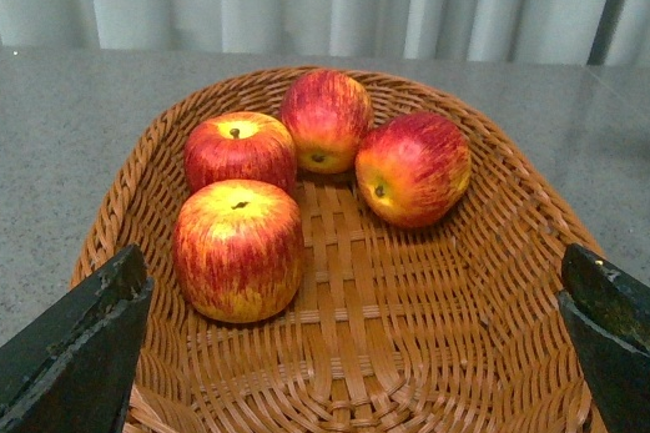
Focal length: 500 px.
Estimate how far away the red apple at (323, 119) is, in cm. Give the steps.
Real span ≈ 7.5 cm
Edges: (301, 167), (345, 74)
Span in pixels = √((345 - 301)² + (167 - 74)²) = 103 px
Depth = focal length · real span / span in pixels = 500 · 7.5 / 103 = 36.4 cm
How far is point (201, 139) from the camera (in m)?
0.303
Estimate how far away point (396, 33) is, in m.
0.667
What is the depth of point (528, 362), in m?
0.223
